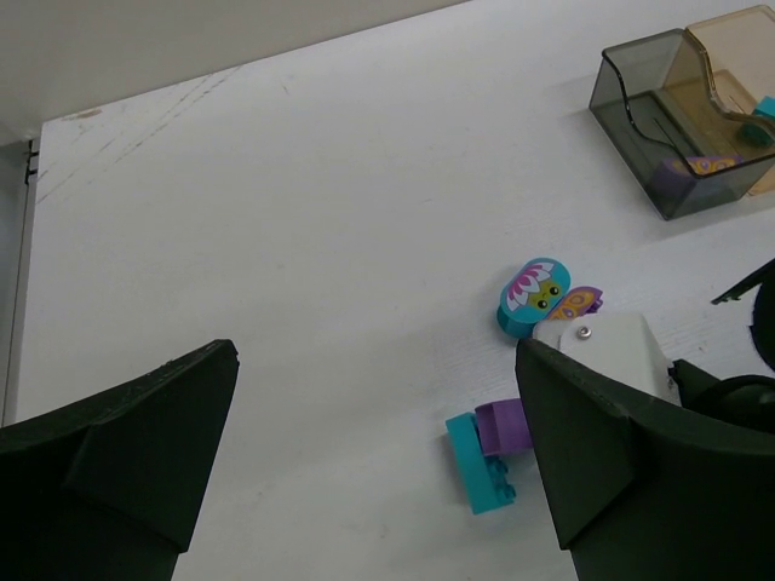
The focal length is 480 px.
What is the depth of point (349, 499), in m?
0.341
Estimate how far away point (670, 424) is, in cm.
7.9
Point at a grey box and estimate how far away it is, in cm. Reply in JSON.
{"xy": [660, 91], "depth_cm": 47.7}
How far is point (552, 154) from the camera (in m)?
0.460
